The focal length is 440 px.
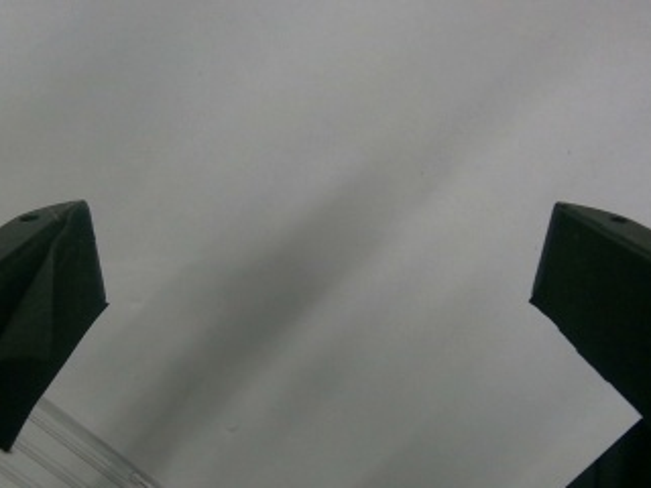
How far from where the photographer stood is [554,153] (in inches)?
6.12

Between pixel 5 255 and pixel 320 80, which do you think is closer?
pixel 5 255

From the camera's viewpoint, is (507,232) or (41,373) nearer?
(41,373)

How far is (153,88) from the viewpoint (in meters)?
0.131

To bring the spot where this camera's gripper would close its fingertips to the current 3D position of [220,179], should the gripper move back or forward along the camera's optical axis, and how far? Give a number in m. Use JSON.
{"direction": "forward", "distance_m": 0.031}

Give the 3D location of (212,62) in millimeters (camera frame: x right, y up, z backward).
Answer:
(-35, 56, -133)

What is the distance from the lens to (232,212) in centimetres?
14.1

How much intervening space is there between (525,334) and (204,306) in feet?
0.379

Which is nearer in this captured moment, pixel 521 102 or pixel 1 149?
pixel 1 149

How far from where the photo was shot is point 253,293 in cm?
14.7

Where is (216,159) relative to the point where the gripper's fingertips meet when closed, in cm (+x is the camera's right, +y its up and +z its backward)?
(-3.3, 2.2, -3.0)

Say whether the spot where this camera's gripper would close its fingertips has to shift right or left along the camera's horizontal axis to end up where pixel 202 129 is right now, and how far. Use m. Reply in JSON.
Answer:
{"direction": "left", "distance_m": 0.037}

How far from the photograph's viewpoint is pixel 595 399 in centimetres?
17.3

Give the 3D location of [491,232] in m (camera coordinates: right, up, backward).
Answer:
(0.057, 0.004, -0.156)

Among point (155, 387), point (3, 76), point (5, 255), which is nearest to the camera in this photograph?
point (5, 255)

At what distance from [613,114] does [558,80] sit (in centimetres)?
2.4

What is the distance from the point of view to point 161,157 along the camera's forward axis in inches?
5.31

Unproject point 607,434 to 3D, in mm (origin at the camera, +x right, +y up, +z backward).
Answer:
(109, -74, -176)

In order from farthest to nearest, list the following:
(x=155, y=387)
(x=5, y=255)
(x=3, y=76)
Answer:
(x=155, y=387), (x=3, y=76), (x=5, y=255)

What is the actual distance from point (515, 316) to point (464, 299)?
0.068ft

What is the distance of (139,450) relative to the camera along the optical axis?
149 mm

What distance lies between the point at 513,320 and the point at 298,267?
0.081 metres

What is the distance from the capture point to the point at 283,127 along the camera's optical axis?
14.0 centimetres

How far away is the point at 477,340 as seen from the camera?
162mm

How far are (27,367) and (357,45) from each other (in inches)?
4.86

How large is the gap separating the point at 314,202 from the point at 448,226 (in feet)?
0.155

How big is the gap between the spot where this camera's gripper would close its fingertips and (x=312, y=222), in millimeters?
38
